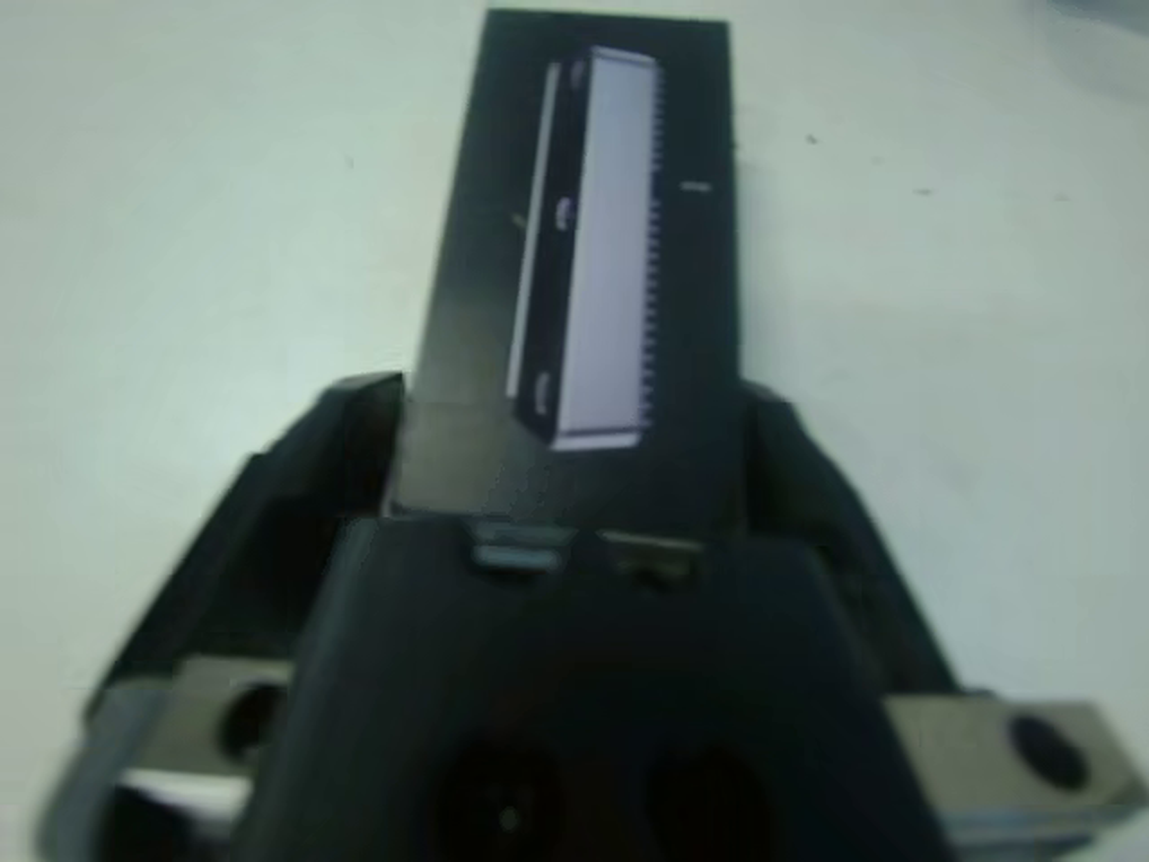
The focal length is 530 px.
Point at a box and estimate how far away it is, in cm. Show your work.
Location: (571, 403)
Edge pixels: (440, 257), (735, 281)
Size in pixels = √((735 - 440)² + (281 - 257)²) = 296 px
Real size ≈ 5.5 cm
Distance from the camera = focal length · real size / size in pixels = 530 · 5.5 / 296 = 9.8 cm
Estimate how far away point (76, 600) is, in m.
0.115
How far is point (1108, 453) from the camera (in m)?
0.122
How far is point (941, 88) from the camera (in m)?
0.164
